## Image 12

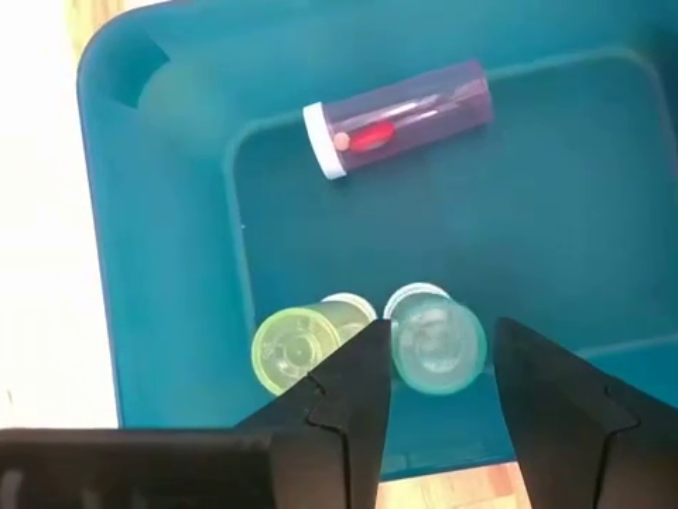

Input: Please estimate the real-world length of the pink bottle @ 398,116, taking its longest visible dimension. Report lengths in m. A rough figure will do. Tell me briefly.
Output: I'd guess 0.06 meters.
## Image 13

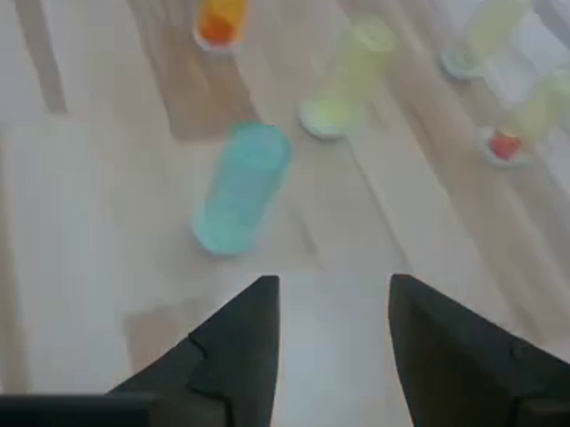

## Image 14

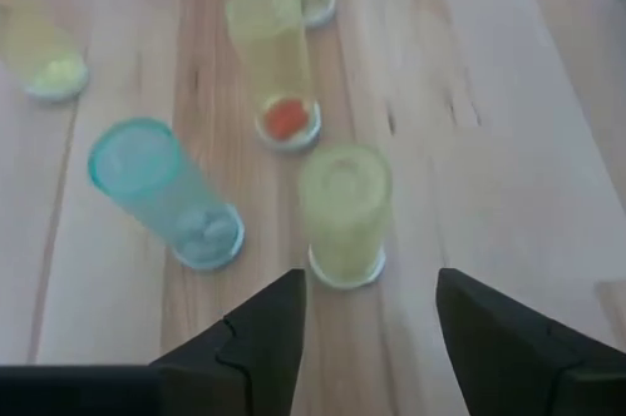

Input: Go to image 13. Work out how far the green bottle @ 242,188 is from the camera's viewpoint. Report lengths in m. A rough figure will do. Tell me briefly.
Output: Maybe 0.18 meters.
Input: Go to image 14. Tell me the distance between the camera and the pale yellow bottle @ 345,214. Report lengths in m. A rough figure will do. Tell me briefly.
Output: That's 0.09 meters.
